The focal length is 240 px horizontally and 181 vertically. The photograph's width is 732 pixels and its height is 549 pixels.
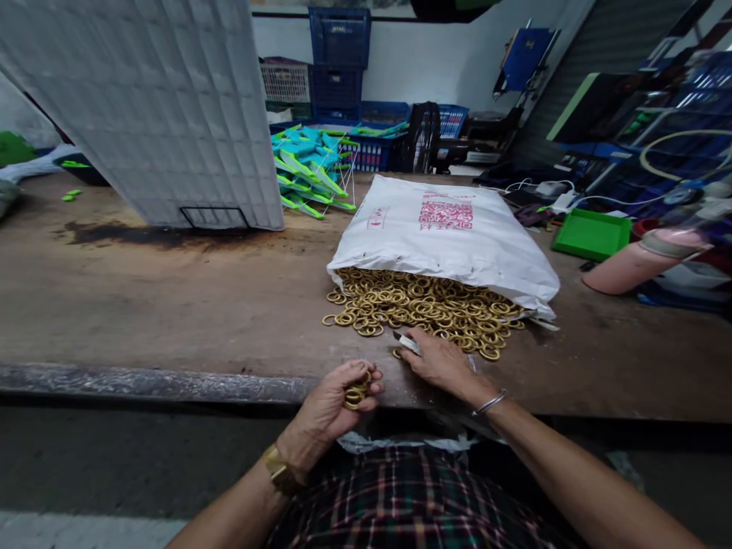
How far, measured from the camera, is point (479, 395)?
280 mm

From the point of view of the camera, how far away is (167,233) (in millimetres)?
631

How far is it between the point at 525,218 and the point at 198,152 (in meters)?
0.896

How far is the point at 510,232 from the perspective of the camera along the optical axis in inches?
23.97

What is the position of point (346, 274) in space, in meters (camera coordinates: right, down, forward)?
(-0.041, -0.001, 0.484)

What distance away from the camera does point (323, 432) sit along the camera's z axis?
0.836 ft

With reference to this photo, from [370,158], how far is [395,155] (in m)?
0.135

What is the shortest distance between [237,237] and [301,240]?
0.579 feet

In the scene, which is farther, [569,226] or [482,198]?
[482,198]

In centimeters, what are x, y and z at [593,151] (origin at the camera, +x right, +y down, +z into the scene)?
(66.2, -48.0, 71.7)

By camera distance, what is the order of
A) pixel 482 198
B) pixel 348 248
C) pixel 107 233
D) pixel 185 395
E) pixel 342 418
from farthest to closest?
pixel 482 198 → pixel 107 233 → pixel 348 248 → pixel 185 395 → pixel 342 418

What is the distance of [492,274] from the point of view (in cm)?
43.5

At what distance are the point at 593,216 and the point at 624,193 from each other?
0.302m

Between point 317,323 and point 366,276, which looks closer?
point 317,323

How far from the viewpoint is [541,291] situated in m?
0.461

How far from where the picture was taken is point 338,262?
0.434 metres

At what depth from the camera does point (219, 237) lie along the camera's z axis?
2.059 ft

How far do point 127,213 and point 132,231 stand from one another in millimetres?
148

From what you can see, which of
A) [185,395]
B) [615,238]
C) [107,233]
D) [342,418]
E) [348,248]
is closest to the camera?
[342,418]

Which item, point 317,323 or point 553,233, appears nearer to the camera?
point 317,323

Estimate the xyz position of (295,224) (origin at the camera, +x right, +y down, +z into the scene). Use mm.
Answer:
(-208, -197, 689)

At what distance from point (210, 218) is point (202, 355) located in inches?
19.01

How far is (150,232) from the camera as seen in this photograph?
0.625 metres
